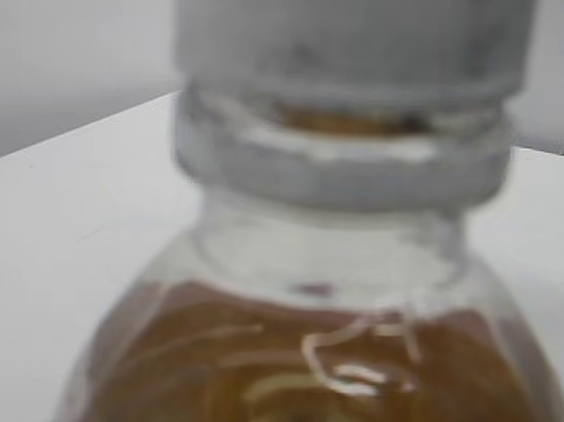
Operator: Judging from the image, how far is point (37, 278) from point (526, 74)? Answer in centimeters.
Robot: 40 centimeters
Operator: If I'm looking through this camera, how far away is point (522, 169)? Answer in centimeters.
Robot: Somewhere near 52 centimeters.
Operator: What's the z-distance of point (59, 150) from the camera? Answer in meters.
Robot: The camera is 0.51 meters from point (59, 150).
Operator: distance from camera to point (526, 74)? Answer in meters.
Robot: Roughly 0.56 meters.
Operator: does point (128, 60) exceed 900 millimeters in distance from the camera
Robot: No.
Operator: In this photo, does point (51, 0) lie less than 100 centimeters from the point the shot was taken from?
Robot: Yes.
